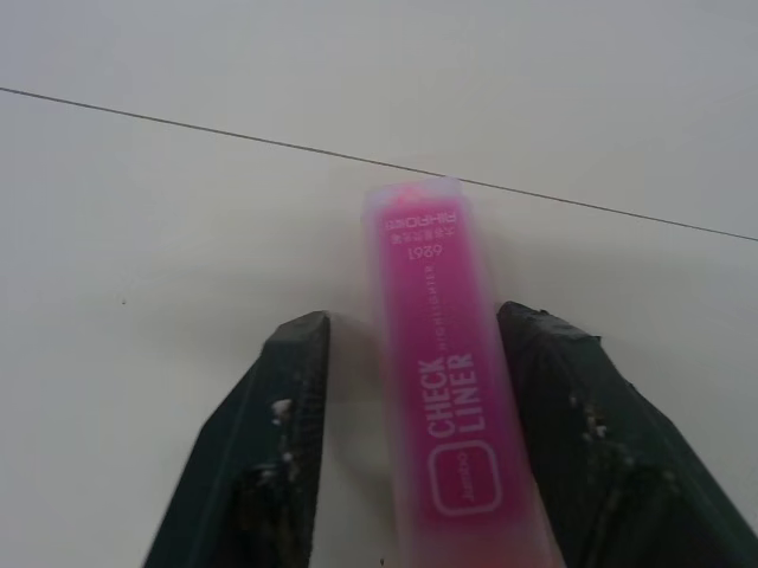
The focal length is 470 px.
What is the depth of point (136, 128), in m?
0.124
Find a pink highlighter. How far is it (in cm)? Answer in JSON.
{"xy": [467, 502], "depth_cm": 7.7}
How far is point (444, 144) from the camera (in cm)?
11.9
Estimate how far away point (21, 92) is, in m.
0.130
